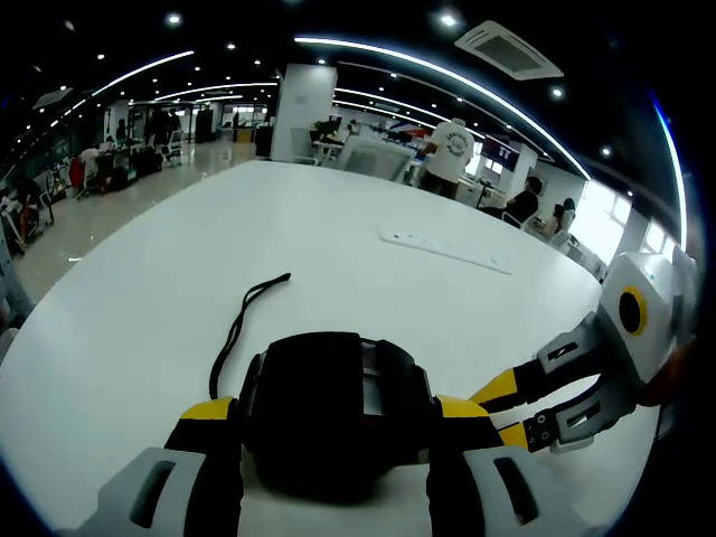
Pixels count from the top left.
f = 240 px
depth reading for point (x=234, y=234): 30.0 centimeters
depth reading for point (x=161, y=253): 23.4 centimeters
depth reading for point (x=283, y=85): 359.2 centimeters
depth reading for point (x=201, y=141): 418.1 centimeters
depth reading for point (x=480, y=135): 443.2 centimeters
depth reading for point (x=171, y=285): 19.8 centimeters
